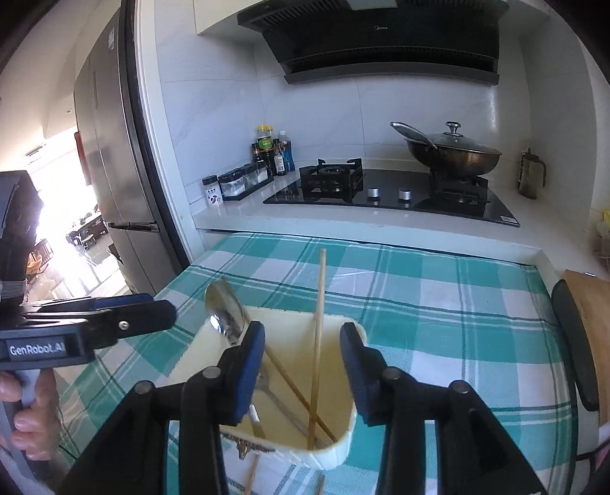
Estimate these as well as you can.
Prompt: Is point x=397, y=306 further away from the camera than point x=139, y=291?
Response: No

Prompt: Estimate how far from the lens point x=300, y=158 is. I need it in cm. Number only.
Response: 112.4

Prompt: the depth at point x=266, y=289, in cm? Number only.
Response: 46.0

Prompt: quick check: point x=314, y=80 or point x=270, y=216 closer to cam?
Response: point x=270, y=216

Prompt: Camera-to-point x=402, y=311 range, in cm? Number only.
Response: 35.7

Prompt: Point x=300, y=158 and point x=402, y=311: distance, in cm? Number only.
Response: 95.9

Prompt: Find the distance between point x=397, y=306 and point x=314, y=80. I need it in cm. Number only.
Response: 101.5

Prompt: how far is point x=266, y=289 from point x=139, y=291 in real life
I need it in cm. Number only.
Response: 151.7

